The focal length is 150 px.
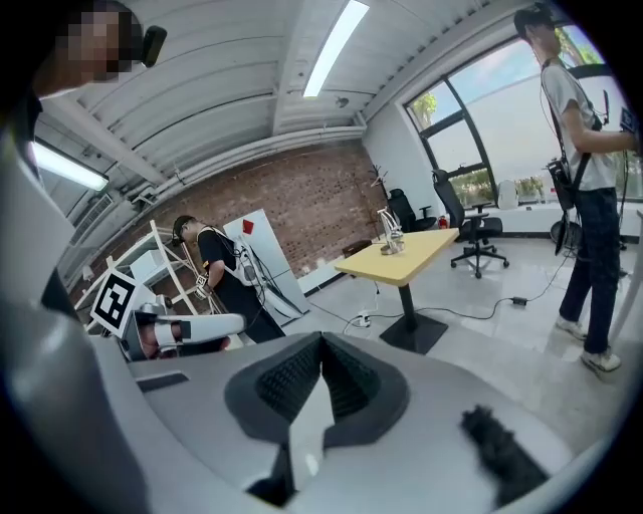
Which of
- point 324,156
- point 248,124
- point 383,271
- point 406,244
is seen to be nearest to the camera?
point 383,271

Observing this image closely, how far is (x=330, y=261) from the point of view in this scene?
274.7cm

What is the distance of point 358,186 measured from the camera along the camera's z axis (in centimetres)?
285.3

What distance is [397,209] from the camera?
2497 millimetres

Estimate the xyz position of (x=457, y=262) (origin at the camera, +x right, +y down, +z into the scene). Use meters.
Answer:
(1.680, 0.062, 1.558)

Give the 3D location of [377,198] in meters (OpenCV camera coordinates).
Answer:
(1.130, -1.296, 3.069)

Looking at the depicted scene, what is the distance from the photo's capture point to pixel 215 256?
2.956 feet

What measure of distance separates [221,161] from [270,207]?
3.408ft

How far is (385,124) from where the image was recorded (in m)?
2.225

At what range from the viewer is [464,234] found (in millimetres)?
1238

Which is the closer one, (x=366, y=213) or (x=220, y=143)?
(x=220, y=143)

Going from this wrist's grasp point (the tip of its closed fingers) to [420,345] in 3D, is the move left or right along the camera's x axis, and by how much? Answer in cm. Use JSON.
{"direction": "right", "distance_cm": 67.6}

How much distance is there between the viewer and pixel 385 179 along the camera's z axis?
291.2 cm

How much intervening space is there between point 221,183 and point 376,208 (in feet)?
9.720

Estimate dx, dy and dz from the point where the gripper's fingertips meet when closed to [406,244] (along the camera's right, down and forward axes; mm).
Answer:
(513, -135, 769)

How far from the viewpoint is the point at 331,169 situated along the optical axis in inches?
104.31

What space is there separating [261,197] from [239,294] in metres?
1.780

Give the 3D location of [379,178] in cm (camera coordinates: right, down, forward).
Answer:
(107.2, -158.4, 270.8)

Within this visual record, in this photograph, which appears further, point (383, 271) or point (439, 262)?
point (439, 262)

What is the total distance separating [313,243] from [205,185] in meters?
2.075

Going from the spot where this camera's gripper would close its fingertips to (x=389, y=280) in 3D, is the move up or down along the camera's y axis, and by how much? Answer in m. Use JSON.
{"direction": "down", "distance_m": 0.040}

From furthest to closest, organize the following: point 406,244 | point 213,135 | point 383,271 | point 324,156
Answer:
point 324,156 > point 213,135 > point 406,244 > point 383,271

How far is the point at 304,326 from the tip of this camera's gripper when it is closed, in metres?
1.844

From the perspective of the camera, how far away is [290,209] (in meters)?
2.439

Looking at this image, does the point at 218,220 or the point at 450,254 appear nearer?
the point at 450,254

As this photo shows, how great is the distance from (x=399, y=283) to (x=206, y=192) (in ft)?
9.241

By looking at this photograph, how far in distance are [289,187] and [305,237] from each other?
913 millimetres
